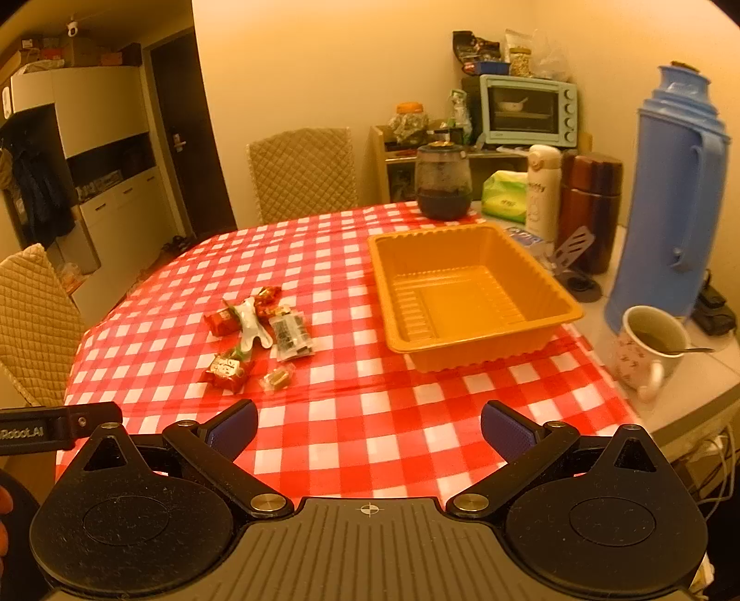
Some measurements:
the point at column 165, row 243 to the point at column 409, row 109 straight line (cm): 260.1
the point at column 411, row 121 vs the point at column 632, row 402 depth delta (cm): 94.8
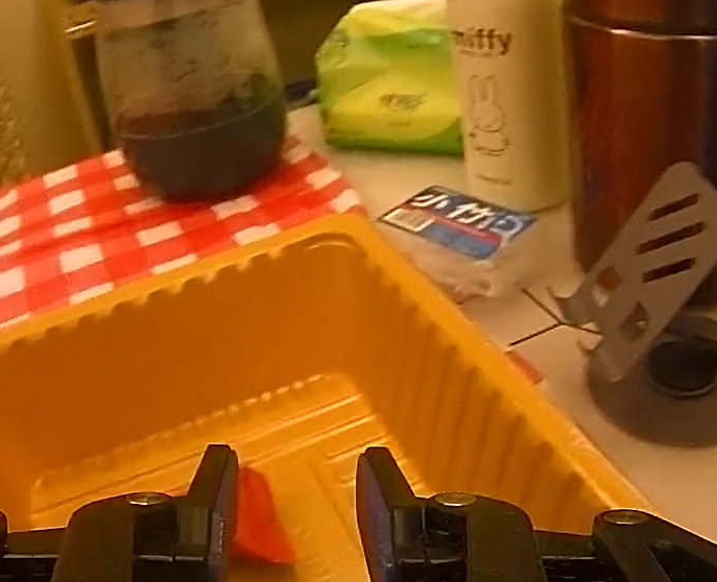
the point at column 176, row 82 to the point at column 30, row 37 straight line (cm): 94.1
the point at column 425, row 86 vs the point at column 103, row 577 depth delta (cm): 46.2
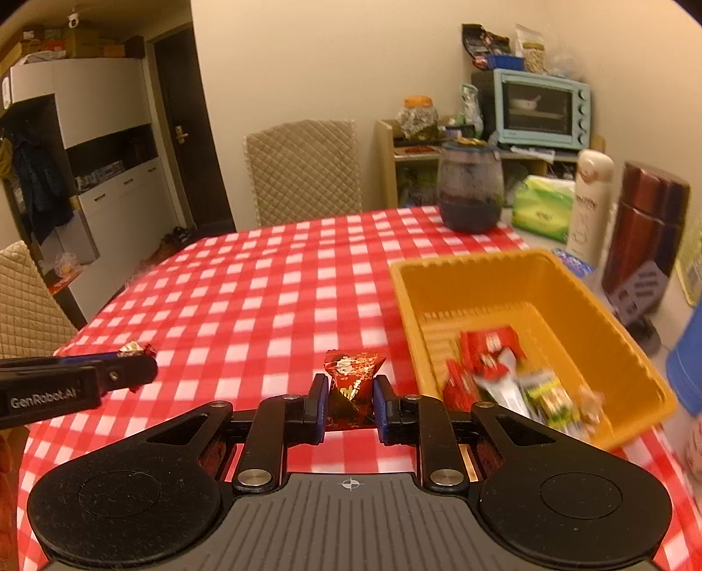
the point at column 377, row 390 to the point at column 457, row 189 straight line (cm): 49.5
the point at column 479, row 70 vs the point at column 230, row 278 depth delta (cm): 54.9
